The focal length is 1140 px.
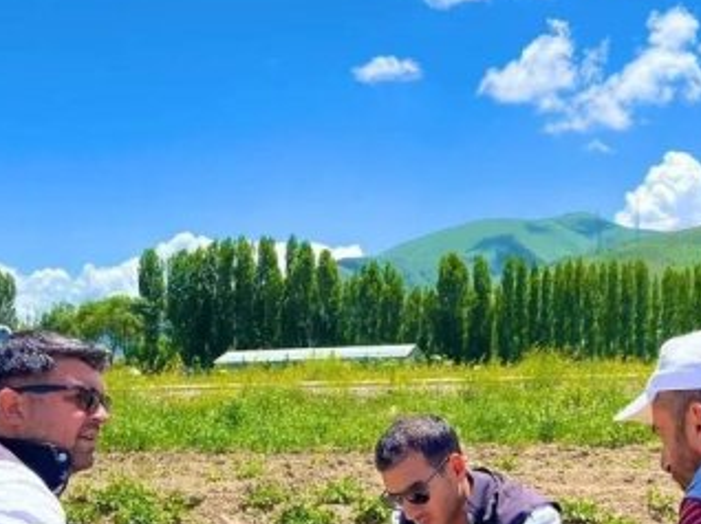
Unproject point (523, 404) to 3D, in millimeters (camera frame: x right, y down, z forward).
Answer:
(2497, 2050, 16159)

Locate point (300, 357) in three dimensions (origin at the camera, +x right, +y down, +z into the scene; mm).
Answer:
(-2370, 4670, 54886)

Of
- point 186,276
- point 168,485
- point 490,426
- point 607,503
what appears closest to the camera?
point 607,503

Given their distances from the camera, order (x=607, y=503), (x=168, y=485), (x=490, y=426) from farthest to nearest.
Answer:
(x=490, y=426) > (x=168, y=485) > (x=607, y=503)

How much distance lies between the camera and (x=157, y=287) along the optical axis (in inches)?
2898

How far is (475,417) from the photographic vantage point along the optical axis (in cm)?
1438

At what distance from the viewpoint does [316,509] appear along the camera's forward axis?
8.53 metres

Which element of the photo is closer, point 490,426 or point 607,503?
point 607,503

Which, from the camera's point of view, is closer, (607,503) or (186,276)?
(607,503)

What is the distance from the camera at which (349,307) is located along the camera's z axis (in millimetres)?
71620

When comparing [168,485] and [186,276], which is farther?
[186,276]

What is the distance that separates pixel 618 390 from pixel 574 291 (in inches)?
2172

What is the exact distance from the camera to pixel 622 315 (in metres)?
71.7

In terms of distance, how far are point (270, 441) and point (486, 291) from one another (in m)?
57.9

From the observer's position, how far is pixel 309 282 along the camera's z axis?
233 feet

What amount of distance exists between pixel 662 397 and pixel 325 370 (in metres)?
22.7

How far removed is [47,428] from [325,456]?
9.03 metres

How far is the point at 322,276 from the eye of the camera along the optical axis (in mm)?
71323

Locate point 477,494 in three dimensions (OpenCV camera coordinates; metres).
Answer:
(0.47, 0.85, 4.09)

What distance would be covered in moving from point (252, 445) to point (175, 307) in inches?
2323

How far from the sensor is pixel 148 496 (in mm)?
9274

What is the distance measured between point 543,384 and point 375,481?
9343 mm

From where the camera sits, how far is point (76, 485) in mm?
10233
